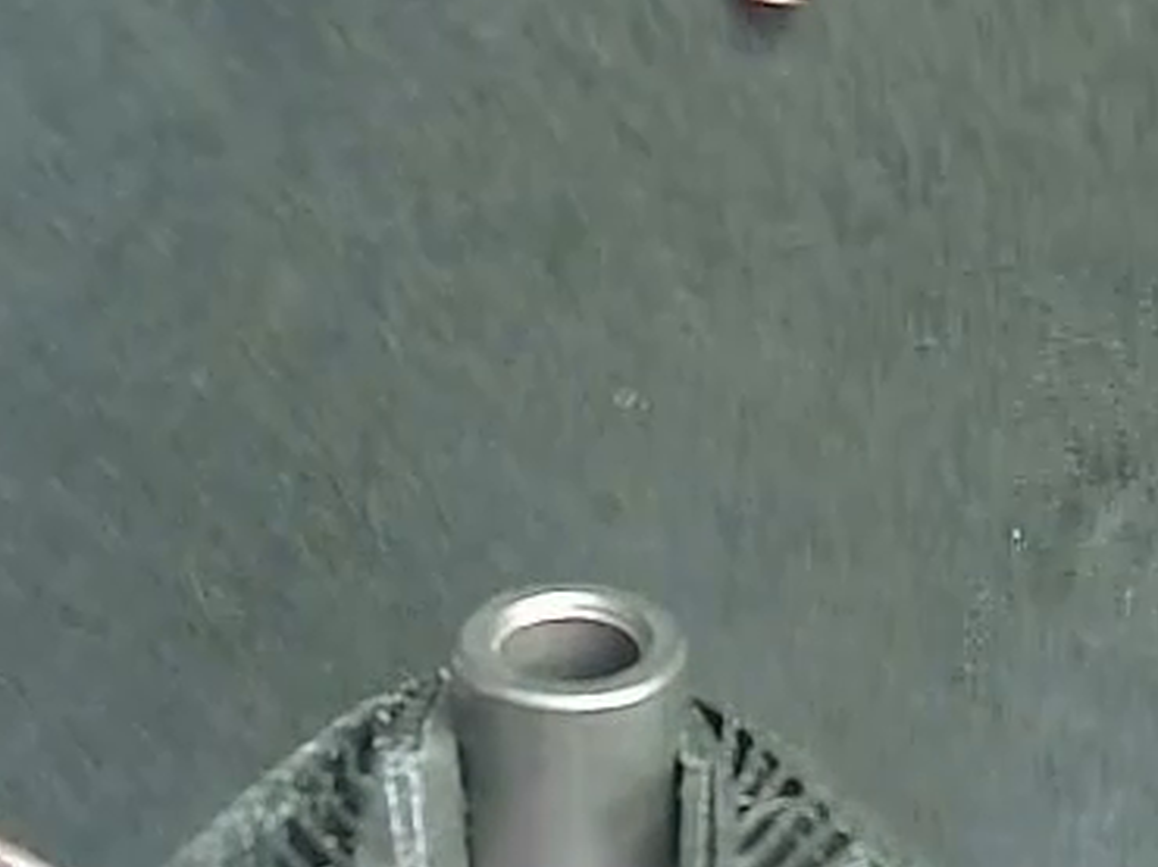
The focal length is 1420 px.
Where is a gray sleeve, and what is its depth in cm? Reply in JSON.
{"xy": [558, 856], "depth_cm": 12.3}
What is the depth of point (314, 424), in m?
0.238
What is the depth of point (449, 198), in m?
0.229
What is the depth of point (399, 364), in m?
0.236
